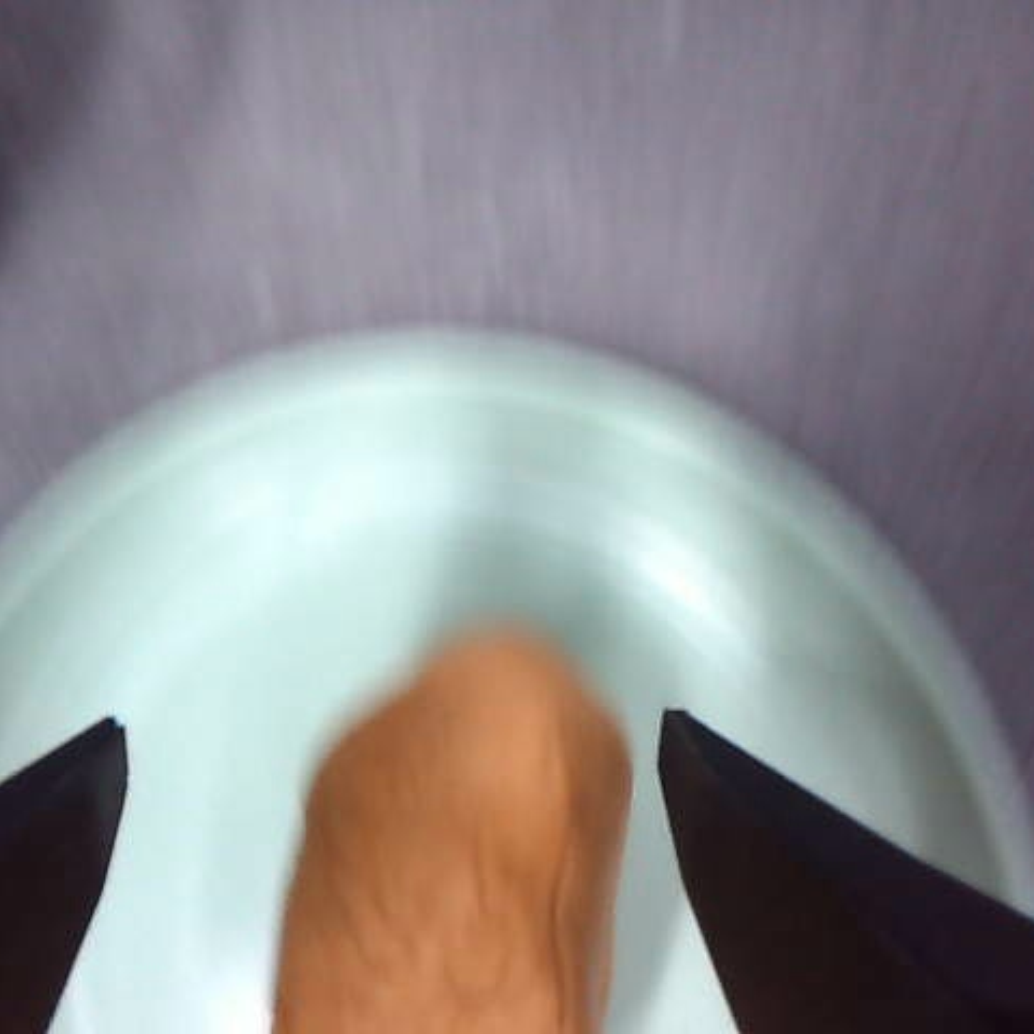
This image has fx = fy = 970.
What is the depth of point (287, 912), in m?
0.137
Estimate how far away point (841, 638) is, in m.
0.168
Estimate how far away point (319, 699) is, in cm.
19.4
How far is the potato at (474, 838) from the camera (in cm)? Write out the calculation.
Actual size ~ 4.6 cm
Edges: (304, 821), (621, 854)
Size in the image = sqrt((621 - 304)**2 + (854 - 821)**2) = 319 px
Depth = focal length * actual size / size in the image = 970 * 4.6 / 319 = 14.0 cm
